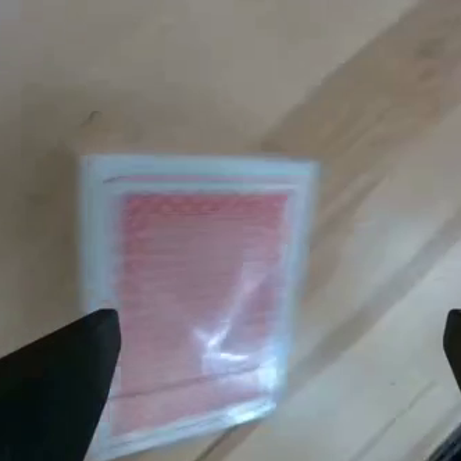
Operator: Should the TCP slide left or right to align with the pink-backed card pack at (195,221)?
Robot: left
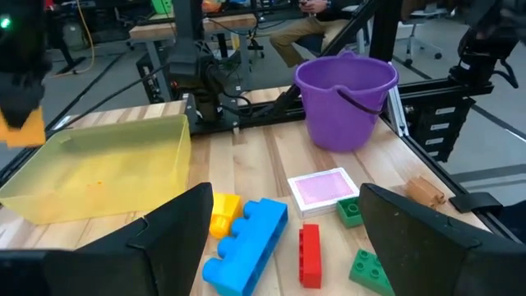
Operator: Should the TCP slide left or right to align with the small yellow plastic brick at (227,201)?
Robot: left
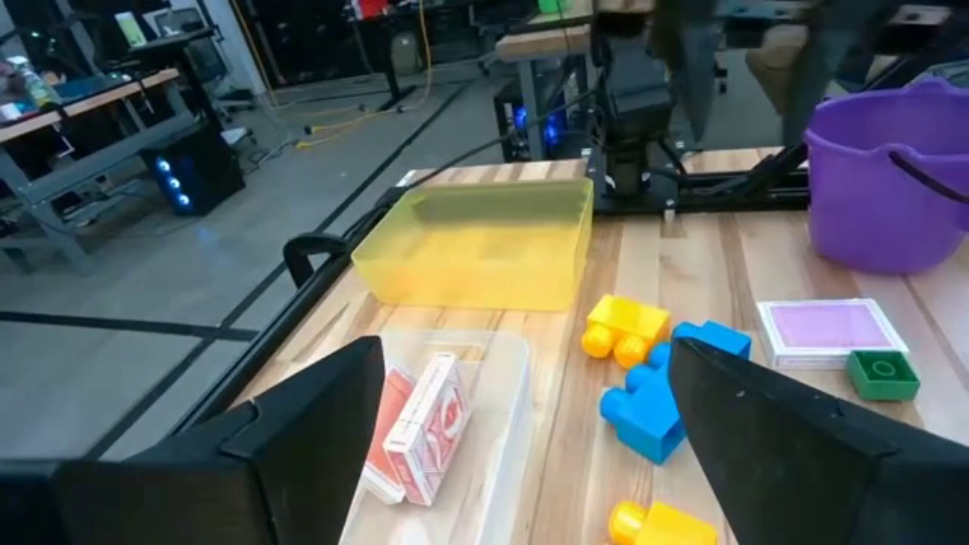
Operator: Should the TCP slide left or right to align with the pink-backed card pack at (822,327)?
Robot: right
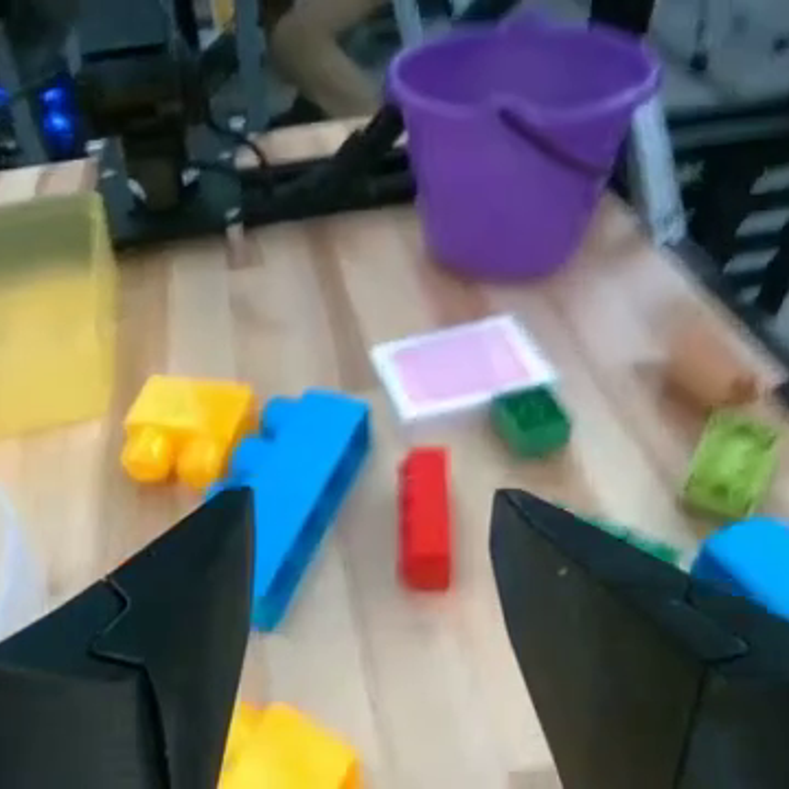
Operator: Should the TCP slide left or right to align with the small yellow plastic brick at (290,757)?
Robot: left
